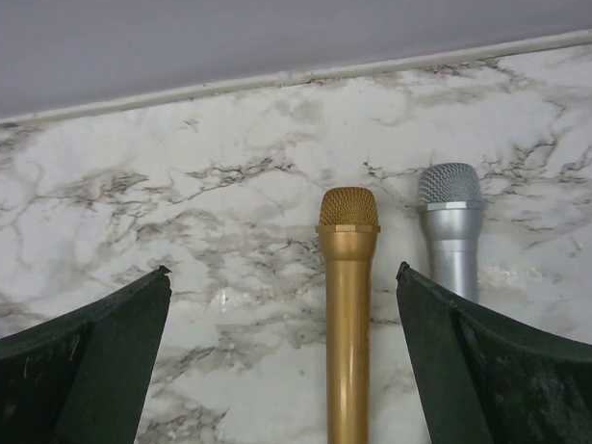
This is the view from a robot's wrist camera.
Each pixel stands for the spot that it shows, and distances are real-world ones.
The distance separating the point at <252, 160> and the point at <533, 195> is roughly 233 millimeters.
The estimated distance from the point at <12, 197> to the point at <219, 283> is 252 millimeters.
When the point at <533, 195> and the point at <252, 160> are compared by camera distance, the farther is the point at <252, 160>.
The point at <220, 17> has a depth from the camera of 278 millimeters.
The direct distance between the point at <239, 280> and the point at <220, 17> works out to 209 millimeters.
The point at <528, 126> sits 298 millimeters from the camera.
